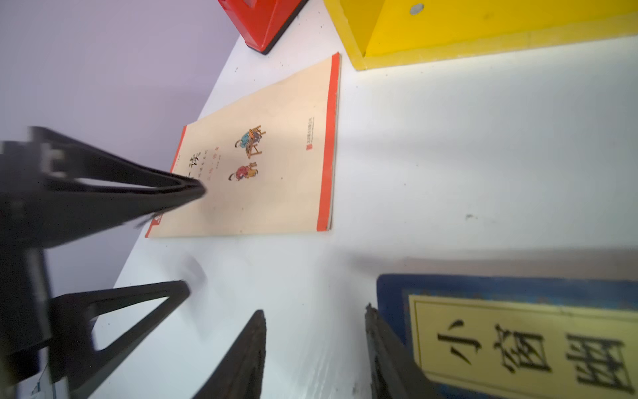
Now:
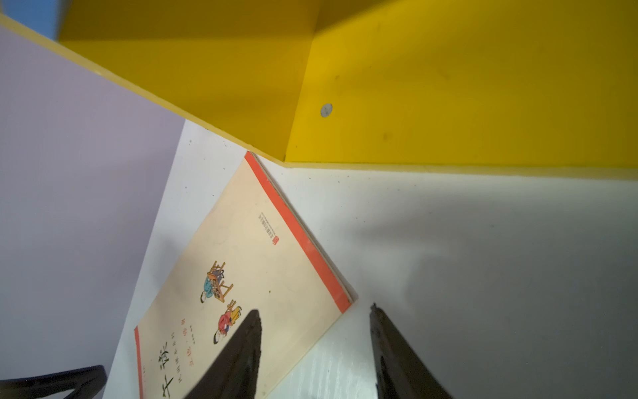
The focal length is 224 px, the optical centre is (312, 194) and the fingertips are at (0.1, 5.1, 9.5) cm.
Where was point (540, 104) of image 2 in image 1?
out of view
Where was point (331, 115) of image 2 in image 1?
[421, 12]
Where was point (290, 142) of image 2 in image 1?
[371, 40]
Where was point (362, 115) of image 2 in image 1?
[458, 7]
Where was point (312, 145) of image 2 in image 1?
[398, 39]
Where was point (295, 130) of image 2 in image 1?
[379, 31]
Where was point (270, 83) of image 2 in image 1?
out of view
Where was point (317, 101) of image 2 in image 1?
[406, 4]
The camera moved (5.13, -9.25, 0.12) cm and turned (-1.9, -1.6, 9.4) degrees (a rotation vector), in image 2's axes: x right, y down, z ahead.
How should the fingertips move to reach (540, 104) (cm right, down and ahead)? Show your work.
In image 1: out of view, so can't triangulate
Depth ≈ 9.2 cm
Right of the camera ≈ 9.5 cm
Down from the camera ≈ -3.4 cm
From the fingertips = (right, down, depth) − fingertips = (9.5, -3.4, 9.2) − (0.1, 5.1, 9.5) = (9.4, -8.5, -0.3) cm
Between the fingers? no
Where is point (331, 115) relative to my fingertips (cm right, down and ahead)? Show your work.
In image 1: (421, 12)
Lens distortion: small
Corrected for the turn = (421, 12) rotated by (1.9, 1.6, -9.4) degrees = (399, -20)
Parallax in y = -20 − 115 = -135 px
Pixels from centre = -20 − 194 = -214 px
Depth = (focal length × move down − pixels from centre × move ahead) / parallax = (224 × (-9.25) − (-214) × 0.12) / (-135) = (-2072 − (-25.68)) / (-135) = -2046.32 / (-135) = 15.2 cm
Right of the camera ≈ 1.3 cm
Down from the camera ≈ -5.0 cm
From the fingertips = (right, down, depth) − fingertips = (1.3, -5.0, 15.2) − (0.1, 5.1, 9.5) = (1.2, -10.1, 5.7) cm
Between the fingers? no
